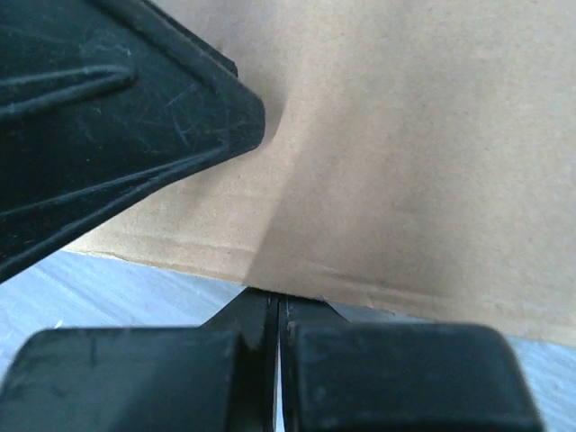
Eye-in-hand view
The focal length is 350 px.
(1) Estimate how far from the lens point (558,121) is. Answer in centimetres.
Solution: Around 9.2 centimetres.
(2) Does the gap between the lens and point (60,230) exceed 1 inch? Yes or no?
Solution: Yes.
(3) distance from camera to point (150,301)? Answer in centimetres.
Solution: It's roughly 17.9 centimetres from the lens.
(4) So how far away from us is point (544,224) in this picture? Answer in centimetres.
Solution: I'd estimate 9.3 centimetres.
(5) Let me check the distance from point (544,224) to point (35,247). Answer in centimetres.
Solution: About 11.8 centimetres, straight-line.
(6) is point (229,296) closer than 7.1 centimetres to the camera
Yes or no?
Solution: No.
